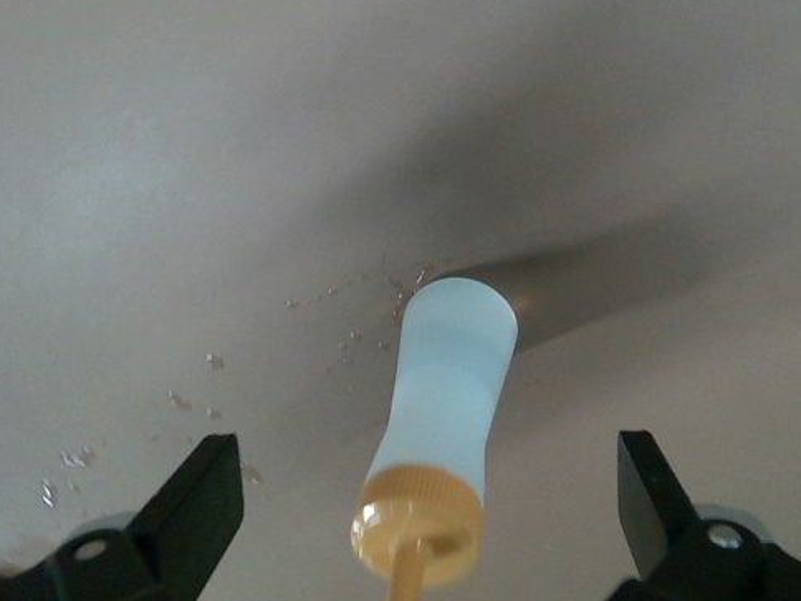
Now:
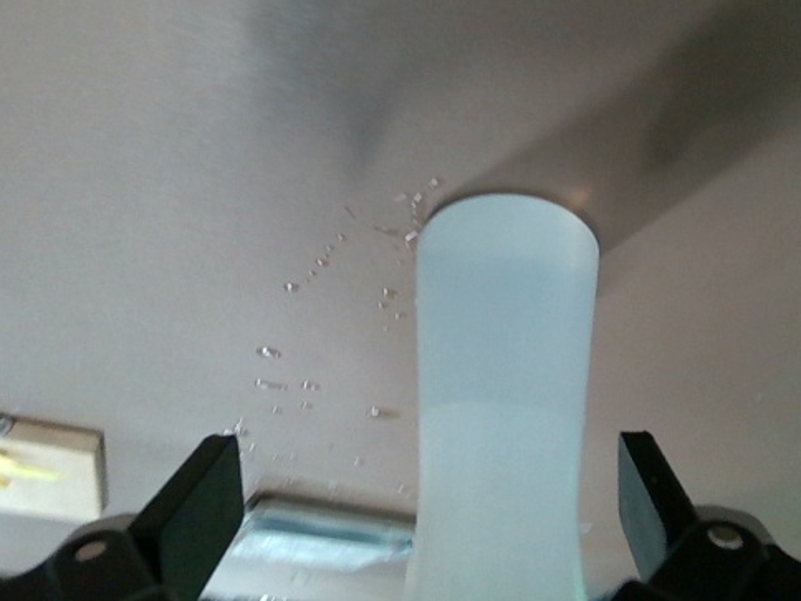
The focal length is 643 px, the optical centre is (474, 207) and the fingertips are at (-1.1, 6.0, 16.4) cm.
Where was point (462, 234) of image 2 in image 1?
[448, 299]
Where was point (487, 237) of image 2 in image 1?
[464, 304]
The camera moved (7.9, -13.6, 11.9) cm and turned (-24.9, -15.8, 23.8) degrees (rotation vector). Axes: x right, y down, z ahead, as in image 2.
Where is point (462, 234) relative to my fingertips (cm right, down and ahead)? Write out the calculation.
Same point in image 1: (448, 299)
Lens distortion: small
Corrected for the turn = (448, 299) rotated by (24.9, 15.8, -23.8) degrees = (609, -18)
Disparity in y = -18 - 234 = -252 px
Pixels from centre = -18 - 207 = -225 px
Depth = (focal length * move down - pixels from centre * move ahead) / disparity = (643 * (-13.6) - (-225) * 11.9) / (-252) = (-8744.8 - (-2677.5)) / (-252) = -6067.3 / (-252) = 24.1 cm
Right of the camera = (x - centre x) * depth / focal length = (462 - 474) * 24.1 / 643 = -0.4 cm
Down from the camera = (y - centre y) * depth / focal length = (234 - 207) * 24.1 / 643 = 1.0 cm
From the fingertips = (right, down, depth) - fingertips = (-0.4, 1.0, 24.1) - (-1.1, 6.0, 16.4) = (0.7, -5.0, 7.7) cm
Between the fingers? no
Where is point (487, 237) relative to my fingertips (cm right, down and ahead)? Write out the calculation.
Same point in image 1: (464, 304)
Lens distortion: small
Corrected for the turn = (464, 304) rotated by (24.9, 15.8, -23.8) degrees = (628, -21)
Disparity in y = -21 - 237 = -258 px
Pixels from centre = -21 - 207 = -228 px
Depth = (focal length * move down - pixels from centre * move ahead) / disparity = (643 * (-13.6) - (-228) * 11.9) / (-258) = (-8744.8 - (-2713.2)) / (-258) = -6031.6 / (-258) = 23.4 cm
Right of the camera = (x - centre x) * depth / focal length = (487 - 474) * 23.4 / 643 = 0.5 cm
Down from the camera = (y - centre y) * depth / focal length = (237 - 207) * 23.4 / 643 = 1.1 cm
From the fingertips = (right, down, depth) - fingertips = (0.5, 1.1, 23.4) - (-1.1, 6.0, 16.4) = (1.6, -4.9, 7.0) cm
Between the fingers? no
